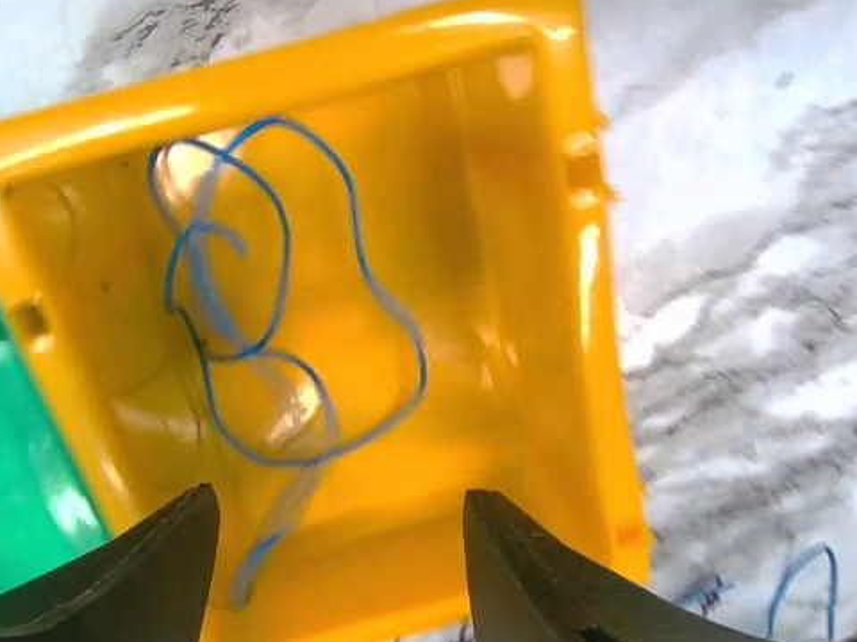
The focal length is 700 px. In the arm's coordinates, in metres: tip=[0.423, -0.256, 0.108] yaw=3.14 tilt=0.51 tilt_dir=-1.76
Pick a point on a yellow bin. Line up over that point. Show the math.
Yellow bin: pixel (461, 116)
Where the gripper would land: (331, 380)
Error right in the picture ≈ 0.039 m
Error up in the picture ≈ 0.079 m
Picture right, in the arm's axes = (cos(yaw), sin(yaw)) = (cos(3.14), sin(3.14)) = (-1.000, 0.002)
Picture up, in the arm's axes = (-sin(yaw), cos(yaw)) = (-0.002, -1.000)
Move = error right · picture right + error up · picture up = 0.039 · (-1.000, 0.002) + 0.079 · (-0.002, -1.000) = (-0.039, -0.079) m
Target = tip + move = (0.423, -0.256) + (-0.039, -0.079) = (0.384, -0.335) m
Length of the move = √((-0.039)² + (-0.079)²) = 0.088 m
Already lined up (within 0.02 m)? 0.088 ≥ 0.02, so no
